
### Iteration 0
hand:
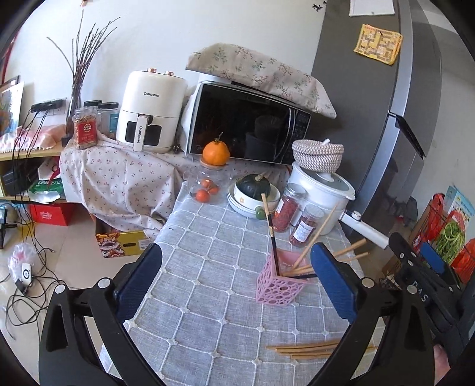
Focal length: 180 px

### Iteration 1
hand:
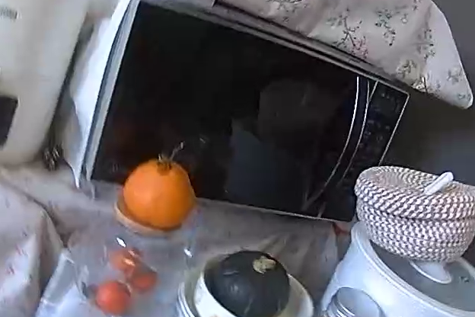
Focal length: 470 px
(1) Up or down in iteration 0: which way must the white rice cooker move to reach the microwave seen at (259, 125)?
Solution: up
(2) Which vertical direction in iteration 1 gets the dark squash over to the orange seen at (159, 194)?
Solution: up
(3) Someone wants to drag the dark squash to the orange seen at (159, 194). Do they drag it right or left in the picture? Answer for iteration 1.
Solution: left
